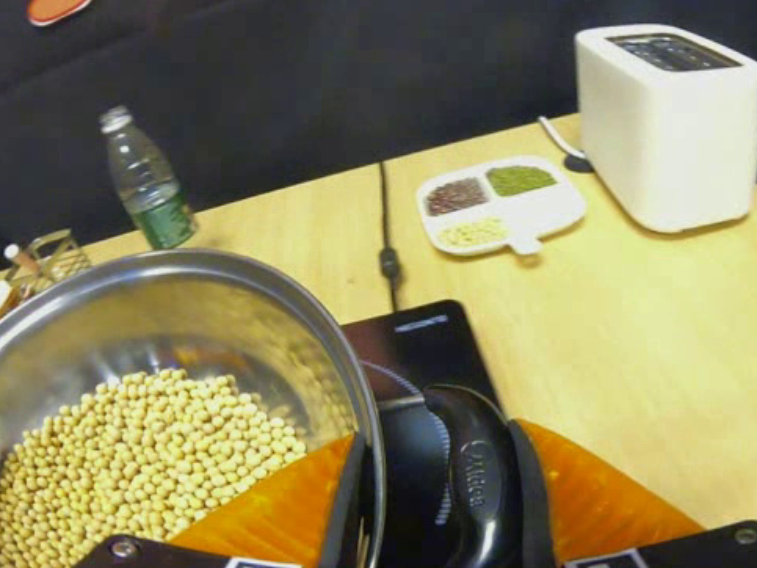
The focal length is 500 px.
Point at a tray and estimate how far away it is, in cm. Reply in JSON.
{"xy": [500, 204], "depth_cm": 49.0}
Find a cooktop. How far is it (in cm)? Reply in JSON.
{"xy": [422, 352], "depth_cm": 30.1}
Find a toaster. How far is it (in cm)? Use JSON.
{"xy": [674, 123], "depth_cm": 32.8}
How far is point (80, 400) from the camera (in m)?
0.223
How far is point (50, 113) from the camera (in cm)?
62.2
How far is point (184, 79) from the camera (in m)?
0.648
